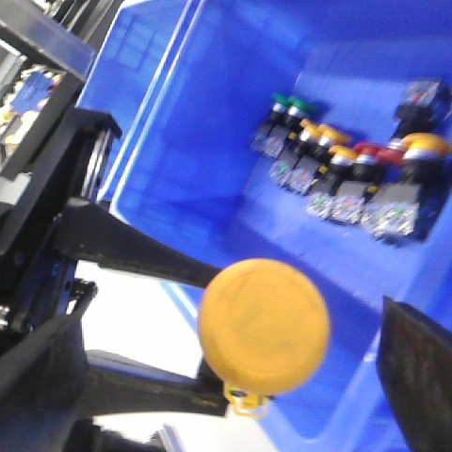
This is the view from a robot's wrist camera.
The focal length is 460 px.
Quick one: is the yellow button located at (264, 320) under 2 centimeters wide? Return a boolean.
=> false
